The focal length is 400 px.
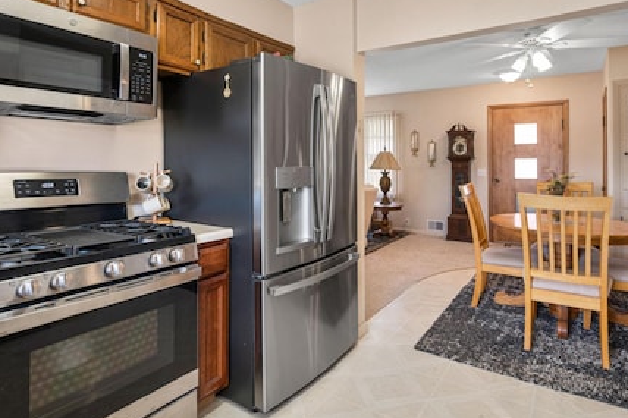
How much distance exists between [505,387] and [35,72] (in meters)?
2.70

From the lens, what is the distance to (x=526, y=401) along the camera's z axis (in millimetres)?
2119

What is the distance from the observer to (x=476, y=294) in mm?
3319

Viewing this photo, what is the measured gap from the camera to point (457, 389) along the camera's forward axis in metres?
2.24

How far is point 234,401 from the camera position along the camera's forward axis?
7.00 ft

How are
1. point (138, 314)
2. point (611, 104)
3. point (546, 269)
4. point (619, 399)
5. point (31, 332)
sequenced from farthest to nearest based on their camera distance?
1. point (611, 104)
2. point (546, 269)
3. point (619, 399)
4. point (138, 314)
5. point (31, 332)

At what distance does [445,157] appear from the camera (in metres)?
6.27

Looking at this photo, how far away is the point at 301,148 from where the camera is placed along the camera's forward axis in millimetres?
2090

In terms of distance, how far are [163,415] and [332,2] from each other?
2.61 meters

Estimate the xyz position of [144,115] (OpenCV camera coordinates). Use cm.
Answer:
(-81, -45, 191)

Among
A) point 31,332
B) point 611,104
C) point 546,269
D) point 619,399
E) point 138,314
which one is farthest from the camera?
point 611,104

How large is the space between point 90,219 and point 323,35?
75.2 inches

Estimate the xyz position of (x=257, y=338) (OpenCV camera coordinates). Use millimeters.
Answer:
(-265, 608, 1987)

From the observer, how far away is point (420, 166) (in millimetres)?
6524

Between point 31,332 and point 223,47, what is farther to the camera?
point 223,47

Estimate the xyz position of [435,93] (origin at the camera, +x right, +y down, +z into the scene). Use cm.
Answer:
(195, -187, 624)

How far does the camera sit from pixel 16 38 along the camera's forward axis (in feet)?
4.98

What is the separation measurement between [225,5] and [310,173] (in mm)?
1218

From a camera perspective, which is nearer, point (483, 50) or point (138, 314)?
point (138, 314)

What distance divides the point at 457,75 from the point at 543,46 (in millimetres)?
1519

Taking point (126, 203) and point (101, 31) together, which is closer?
point (101, 31)

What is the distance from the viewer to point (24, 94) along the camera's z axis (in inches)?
60.8

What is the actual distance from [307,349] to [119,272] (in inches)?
43.5
